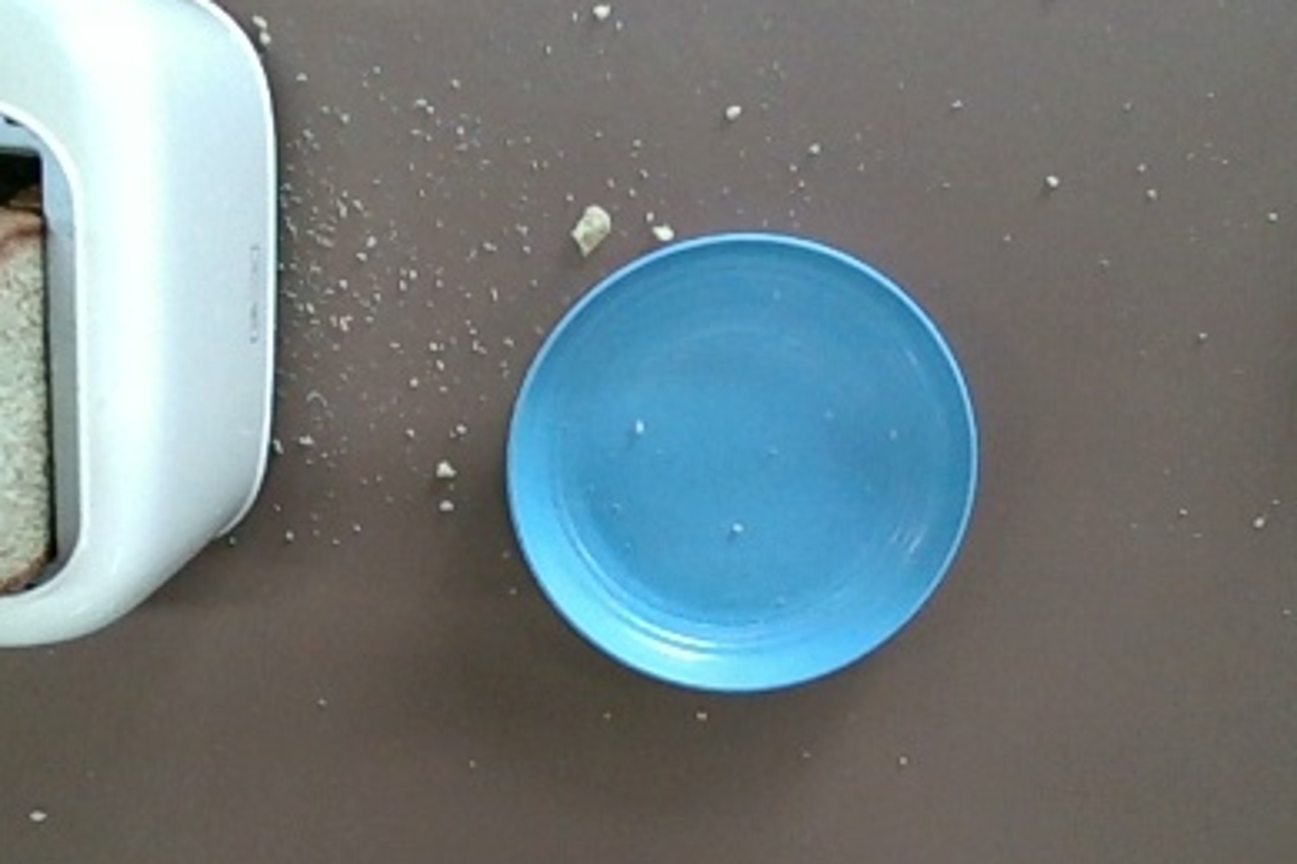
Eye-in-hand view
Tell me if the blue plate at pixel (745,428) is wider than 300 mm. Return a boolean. false
